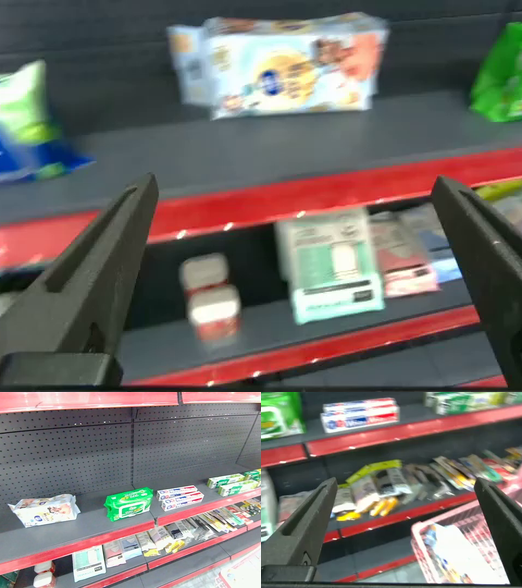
The white wipes pack @ (282, 60) has a depth from the camera of 42.2 centimetres.
The spot at pixel (118, 86) has a depth from the camera of 56.0 centimetres.
Along the camera's viewing axis, the spot at pixel (39, 152) is 36.6 centimetres out.
From the white wipes pack @ (282, 60) to the spot at pixel (324, 26) it is 6.5 centimetres.
Comparing how far the spot at pixel (324, 26) and the spot at pixel (71, 87) are from the camera, the farther is the spot at pixel (71, 87).
The nearer to the camera, of the spot at pixel (454, 145) and the spot at pixel (194, 306), is the spot at pixel (454, 145).
The depth of the spot at pixel (220, 161) is 39.9 centimetres.
